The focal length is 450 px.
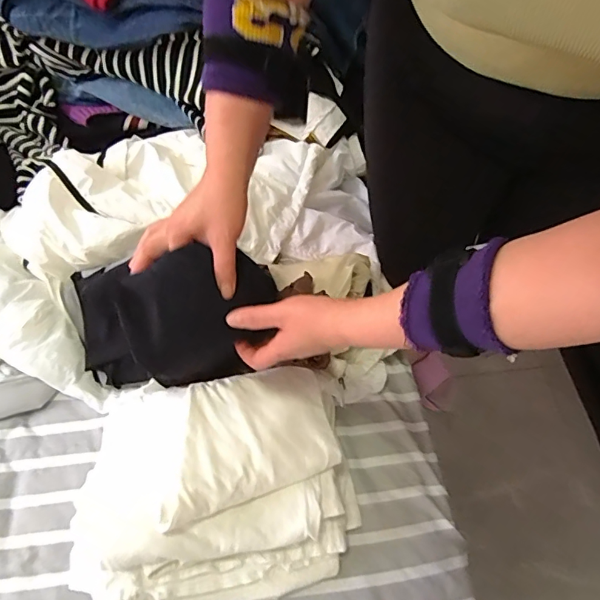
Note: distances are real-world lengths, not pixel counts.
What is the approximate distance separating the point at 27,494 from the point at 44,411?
10.5 centimetres

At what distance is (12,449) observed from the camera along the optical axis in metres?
0.58

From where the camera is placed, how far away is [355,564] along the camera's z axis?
20.37 inches

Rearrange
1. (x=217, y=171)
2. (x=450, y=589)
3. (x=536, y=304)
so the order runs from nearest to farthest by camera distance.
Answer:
(x=536, y=304) → (x=217, y=171) → (x=450, y=589)

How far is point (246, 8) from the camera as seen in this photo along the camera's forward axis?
0.37 metres

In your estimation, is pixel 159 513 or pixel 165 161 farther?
pixel 165 161

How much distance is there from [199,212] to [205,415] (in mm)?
216

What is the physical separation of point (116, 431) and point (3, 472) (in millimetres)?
153

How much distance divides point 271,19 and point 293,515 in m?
0.47

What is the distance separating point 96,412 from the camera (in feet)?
1.98

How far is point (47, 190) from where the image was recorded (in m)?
0.64

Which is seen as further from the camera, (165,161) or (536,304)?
(165,161)

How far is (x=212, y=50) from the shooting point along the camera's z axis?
0.39m

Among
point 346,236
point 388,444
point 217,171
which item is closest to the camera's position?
point 217,171

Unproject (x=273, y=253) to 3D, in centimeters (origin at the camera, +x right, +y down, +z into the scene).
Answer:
(-3.8, -6.7, 66.7)

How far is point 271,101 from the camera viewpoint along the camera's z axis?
1.359 ft

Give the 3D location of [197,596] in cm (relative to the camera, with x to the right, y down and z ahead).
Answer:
(-10.6, 30.6, 46.0)

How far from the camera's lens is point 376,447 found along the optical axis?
601 mm

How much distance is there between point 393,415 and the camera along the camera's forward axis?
2.035 ft

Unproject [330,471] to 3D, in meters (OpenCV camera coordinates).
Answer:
(0.036, 0.200, 0.515)

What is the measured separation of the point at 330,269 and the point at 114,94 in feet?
1.73

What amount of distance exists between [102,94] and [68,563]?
0.73 m

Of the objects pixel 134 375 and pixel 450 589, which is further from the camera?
pixel 134 375
